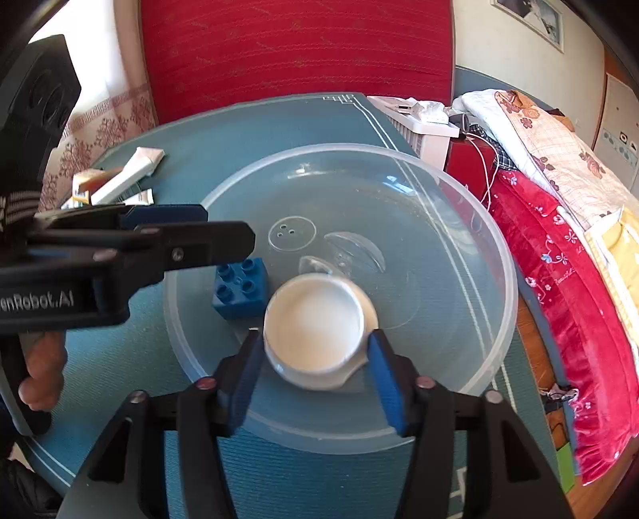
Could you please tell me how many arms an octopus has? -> An octopus has eight arms.
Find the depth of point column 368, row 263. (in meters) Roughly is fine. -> 0.17 m.
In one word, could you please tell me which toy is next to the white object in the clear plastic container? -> Brick
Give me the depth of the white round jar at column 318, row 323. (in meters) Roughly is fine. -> 0.12 m.
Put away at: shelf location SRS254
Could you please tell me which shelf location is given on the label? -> Shelf location SRS254
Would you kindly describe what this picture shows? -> A black gripper reaches over a teal table towards a clear plastic container with a white object and a blue toy brick in it, with colourful bedding off to the right.
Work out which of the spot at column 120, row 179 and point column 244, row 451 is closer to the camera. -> Point column 244, row 451.
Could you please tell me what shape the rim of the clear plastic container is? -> The rim of the container is circular.
